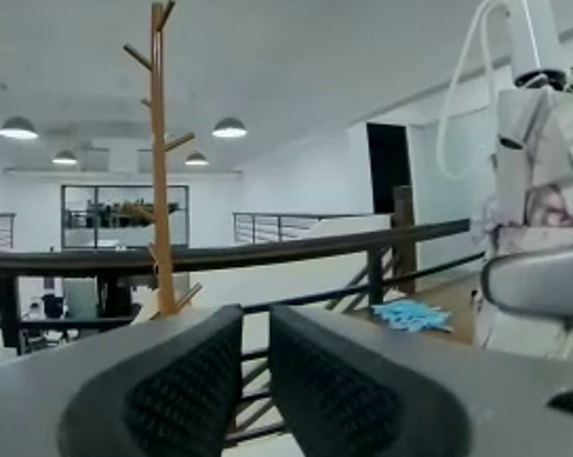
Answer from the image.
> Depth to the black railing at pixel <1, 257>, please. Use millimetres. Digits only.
839
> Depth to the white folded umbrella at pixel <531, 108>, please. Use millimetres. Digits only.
135
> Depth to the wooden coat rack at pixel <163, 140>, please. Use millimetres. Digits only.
734
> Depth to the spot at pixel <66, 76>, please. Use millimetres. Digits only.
4020
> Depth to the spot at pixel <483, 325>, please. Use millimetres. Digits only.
172
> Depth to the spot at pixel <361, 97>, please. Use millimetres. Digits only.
4003
